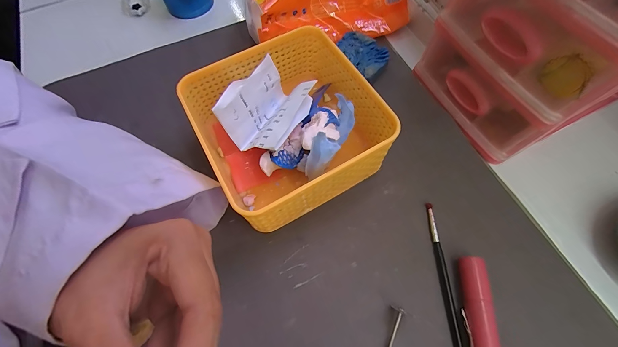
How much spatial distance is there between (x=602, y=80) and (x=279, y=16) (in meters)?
0.251

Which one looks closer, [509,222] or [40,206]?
[40,206]

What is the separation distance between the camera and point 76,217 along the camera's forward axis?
135 millimetres

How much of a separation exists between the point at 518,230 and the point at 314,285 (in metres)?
0.173

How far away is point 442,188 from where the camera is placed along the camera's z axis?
236 mm

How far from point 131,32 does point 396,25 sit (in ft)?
1.154

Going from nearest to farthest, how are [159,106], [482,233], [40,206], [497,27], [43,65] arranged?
[40,206]
[497,27]
[482,233]
[159,106]
[43,65]

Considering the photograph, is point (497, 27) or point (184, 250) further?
point (497, 27)

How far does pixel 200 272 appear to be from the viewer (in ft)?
0.398

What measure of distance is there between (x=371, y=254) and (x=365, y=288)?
26mm

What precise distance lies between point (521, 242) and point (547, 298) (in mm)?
41

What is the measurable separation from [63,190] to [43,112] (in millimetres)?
98

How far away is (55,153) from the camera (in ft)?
0.541

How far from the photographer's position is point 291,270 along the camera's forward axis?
20.9cm

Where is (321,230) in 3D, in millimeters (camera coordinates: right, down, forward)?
(11, 48, 221)

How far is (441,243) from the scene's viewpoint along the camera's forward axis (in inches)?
8.40

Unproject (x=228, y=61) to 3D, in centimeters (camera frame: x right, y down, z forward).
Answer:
(-6.5, -9.0, 21.4)

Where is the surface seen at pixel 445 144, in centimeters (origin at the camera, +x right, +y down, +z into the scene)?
(13.1, -2.8, 25.6)

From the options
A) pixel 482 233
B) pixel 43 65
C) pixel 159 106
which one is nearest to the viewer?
pixel 482 233

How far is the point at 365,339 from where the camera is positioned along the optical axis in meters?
0.191

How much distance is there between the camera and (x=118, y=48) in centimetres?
39.8

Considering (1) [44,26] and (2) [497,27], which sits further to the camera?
(1) [44,26]

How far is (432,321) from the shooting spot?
0.194 metres
